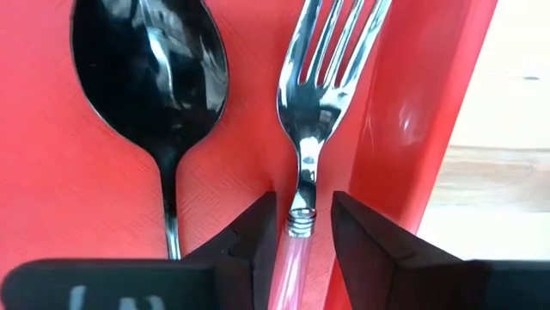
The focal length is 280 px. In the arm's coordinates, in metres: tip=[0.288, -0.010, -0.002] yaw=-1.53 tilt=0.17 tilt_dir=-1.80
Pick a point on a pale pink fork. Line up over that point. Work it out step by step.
Pale pink fork: at (300, 172)
Spot straight below the gripper: (304, 204)
Gap right in the picture ≈ -0.002 m
Gap up in the picture ≈ 0.015 m
Picture right, in the arm's axes = (cos(yaw), sin(yaw)) = (cos(-1.53), sin(-1.53)) = (0.041, -0.999)
Picture up, in the arm's axes = (-sin(yaw), cos(yaw)) = (0.999, 0.041)
Move = gap right · picture right + gap up · picture up = -0.002 · (0.041, -0.999) + 0.015 · (0.999, 0.041) = (0.015, 0.003) m
New position = tip + move = (0.288, -0.010) + (0.015, 0.003) = (0.303, -0.007) m
Distance to move = √(0.015² + 0.003²) = 0.015 m
Lined up before moving (within 0.02 m)? 0.015 < 0.02, so yes
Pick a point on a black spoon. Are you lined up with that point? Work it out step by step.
Black spoon: at (151, 77)
Spot straight below the gripper: (304, 204)
Gap right in the picture ≈ -0.048 m
Gap up in the picture ≈ 0.050 m
Picture right, in the arm's axes = (cos(yaw), sin(yaw)) = (cos(-1.53), sin(-1.53)) = (0.041, -0.999)
Picture up, in the arm's axes = (-sin(yaw), cos(yaw)) = (0.999, 0.041)
Move = gap right · picture right + gap up · picture up = -0.048 · (0.041, -0.999) + 0.050 · (0.999, 0.041) = (0.048, 0.050) m
New position = tip + move = (0.288, -0.010) + (0.048, 0.050) = (0.336, 0.040) m
Distance to move = √(0.048² + 0.050²) = 0.069 m
Lined up (within 0.02 m)? 0.069 ≥ 0.02, so no
